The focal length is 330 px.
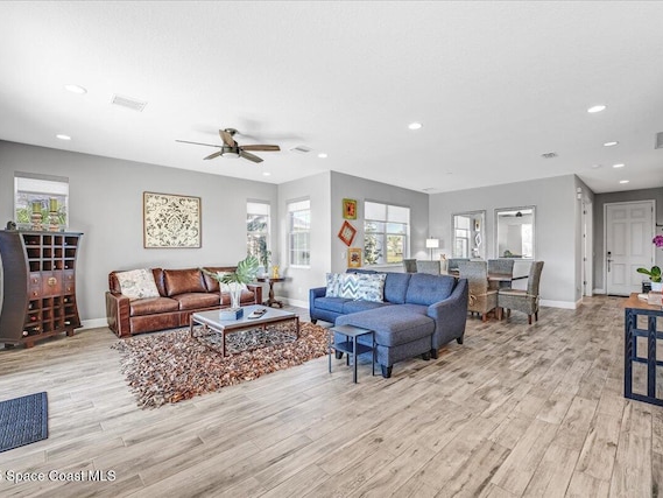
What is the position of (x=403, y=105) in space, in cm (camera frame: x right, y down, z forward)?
(75, -149, 345)

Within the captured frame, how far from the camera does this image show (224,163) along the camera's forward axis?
5864mm

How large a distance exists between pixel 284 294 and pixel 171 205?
295 centimetres

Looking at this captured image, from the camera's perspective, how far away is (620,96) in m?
3.22

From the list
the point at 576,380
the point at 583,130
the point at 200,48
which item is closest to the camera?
the point at 200,48

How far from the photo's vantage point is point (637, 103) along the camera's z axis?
338 centimetres

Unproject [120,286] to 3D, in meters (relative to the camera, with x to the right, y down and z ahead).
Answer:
(-3.24, 0.57, 5.09)

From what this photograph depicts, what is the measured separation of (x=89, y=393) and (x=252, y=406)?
1.49 metres

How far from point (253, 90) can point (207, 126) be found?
3.94 ft

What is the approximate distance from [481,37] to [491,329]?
4064 millimetres

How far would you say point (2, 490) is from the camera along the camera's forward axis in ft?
5.67

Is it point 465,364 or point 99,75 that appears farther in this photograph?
point 465,364

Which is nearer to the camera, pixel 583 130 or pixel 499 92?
pixel 499 92

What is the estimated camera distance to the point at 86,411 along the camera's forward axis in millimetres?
2556

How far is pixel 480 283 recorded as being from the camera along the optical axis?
554cm

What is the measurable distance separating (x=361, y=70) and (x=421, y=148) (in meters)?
2.45

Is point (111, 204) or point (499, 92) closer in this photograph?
point (499, 92)

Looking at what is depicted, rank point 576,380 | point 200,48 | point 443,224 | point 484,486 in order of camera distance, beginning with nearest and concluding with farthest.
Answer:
point 484,486 < point 200,48 < point 576,380 < point 443,224

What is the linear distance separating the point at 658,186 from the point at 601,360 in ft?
22.6

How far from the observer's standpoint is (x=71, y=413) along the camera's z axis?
2.52 metres

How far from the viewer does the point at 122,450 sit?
2053 millimetres

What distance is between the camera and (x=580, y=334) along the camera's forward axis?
4.79 m

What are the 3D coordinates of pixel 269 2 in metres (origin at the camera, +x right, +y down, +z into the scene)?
(-0.37, -1.49, 2.01)
